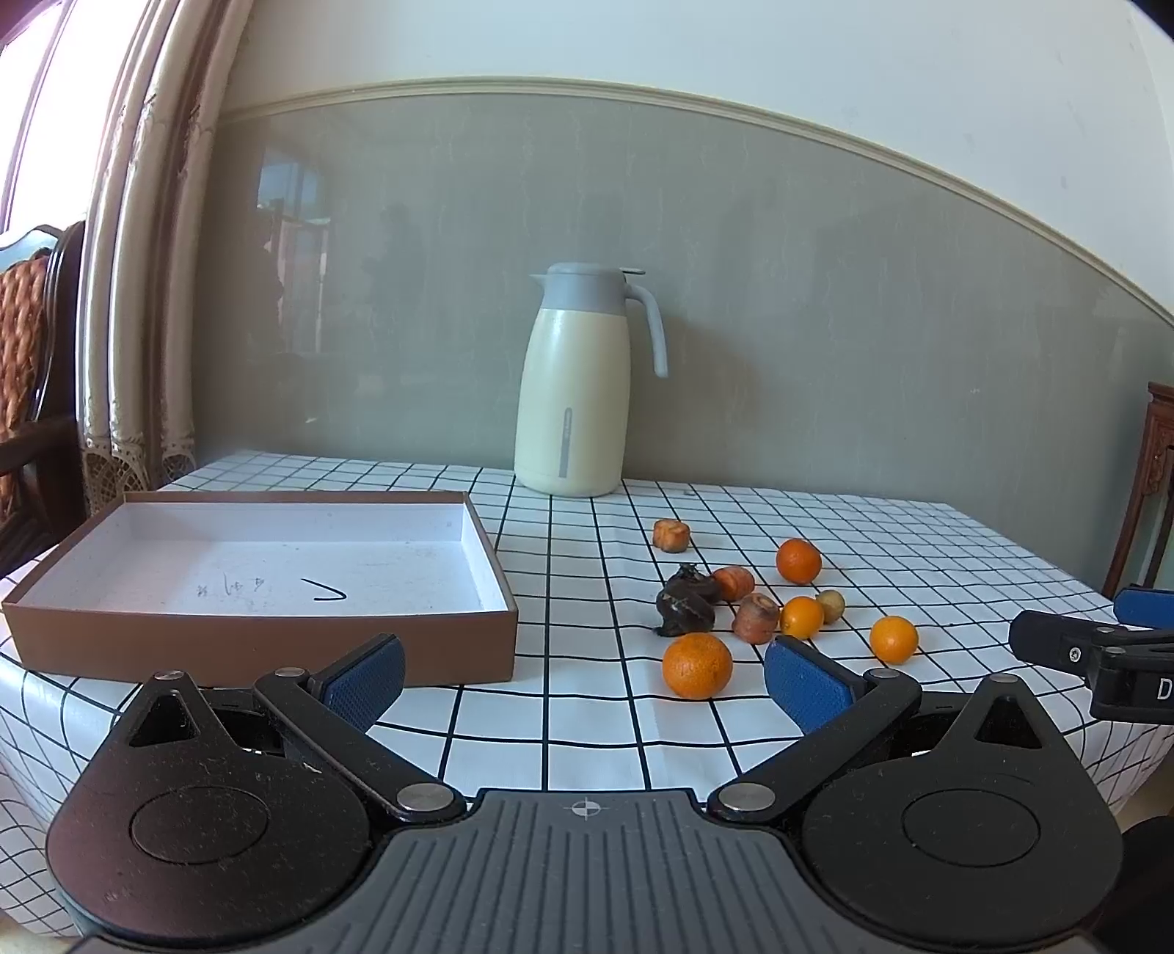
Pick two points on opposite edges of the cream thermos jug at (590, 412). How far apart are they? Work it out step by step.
True size ≈ 27.2 cm
Edge pixels: (581, 497), (606, 267)
Apparent size = √((606 − 581)² + (497 − 267)²) = 231 px
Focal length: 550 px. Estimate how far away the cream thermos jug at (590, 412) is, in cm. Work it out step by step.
Distance = focal length × true size / apparent size = 550 × 27.2 / 231 = 64.8 cm
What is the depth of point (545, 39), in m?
0.593
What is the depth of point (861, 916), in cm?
3.8
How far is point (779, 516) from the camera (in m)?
0.661
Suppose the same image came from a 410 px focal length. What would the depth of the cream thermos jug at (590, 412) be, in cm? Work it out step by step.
Distance = focal length × true size / apparent size = 410 × 27.2 / 231 = 48.3 cm
